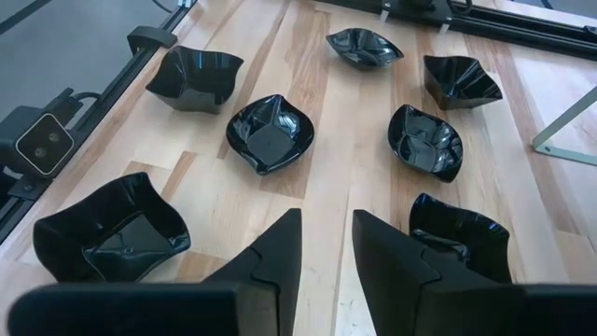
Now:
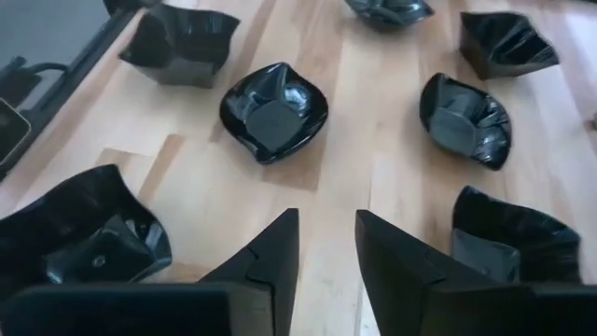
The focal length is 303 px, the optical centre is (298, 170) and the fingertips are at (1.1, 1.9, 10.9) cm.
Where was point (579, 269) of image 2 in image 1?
[507, 261]
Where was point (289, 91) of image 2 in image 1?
[283, 117]
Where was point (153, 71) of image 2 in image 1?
[170, 99]
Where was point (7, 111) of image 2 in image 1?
[59, 130]
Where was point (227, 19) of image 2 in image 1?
[233, 59]
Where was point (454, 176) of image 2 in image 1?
[416, 187]
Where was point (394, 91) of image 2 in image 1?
[368, 119]
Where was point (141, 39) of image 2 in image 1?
[162, 74]
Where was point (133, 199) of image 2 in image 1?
[161, 200]
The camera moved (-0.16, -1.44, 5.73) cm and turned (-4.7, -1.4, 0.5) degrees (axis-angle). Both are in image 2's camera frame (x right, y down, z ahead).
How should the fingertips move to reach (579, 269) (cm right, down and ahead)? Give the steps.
Match in image 1: (507, 261)
Lens distortion: small
With the camera's turn undone = (507, 261) rotated by (4.7, 1.4, -0.5) degrees = (514, 234)
Shift in x = 514 - 579 = -65 px
Pixels from centre = 514 - 298 = 216 px
Depth = (focal length × move right - pixels from centre × move ahead) / shift = (303 × (-0.16) - 216 × 5.73) / (-65) = (-48.48 - 1237.68) / (-65) = -1286.16 / (-65) = 19.8 cm
Right of the camera ≈ 18.5 cm
Down from the camera ≈ 6.6 cm
From the fingertips = (right, down, depth) - fingertips = (18.5, 6.6, 19.8) - (1.1, 1.9, 10.9) = (17.4, 4.7, 8.9) cm
Between the fingers? no
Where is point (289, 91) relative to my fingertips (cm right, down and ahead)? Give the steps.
Match in image 1: (283, 117)
Lens distortion: small
With the camera's turn undone = (283, 117) rotated by (4.7, 1.4, -0.5) degrees = (290, 91)
Shift in x = 290 - 289 = 1 px, too small to triangulate
Estimated depth ≈ 27.0 cm
Right of the camera = (x - centre x) × depth / focal length = (289 - 298) × 27.0 / 303 = -0.8 cm
Down from the camera = (y - centre y) × depth / focal length = (91 - 170) × 27.0 / 303 = -7.0 cm
From the fingertips = (right, down, depth) - fingertips = (-0.8, -7.0, 27.0) - (1.1, 1.9, 10.9) = (-1.9, -8.9, 16.1) cm
Between the fingers? no
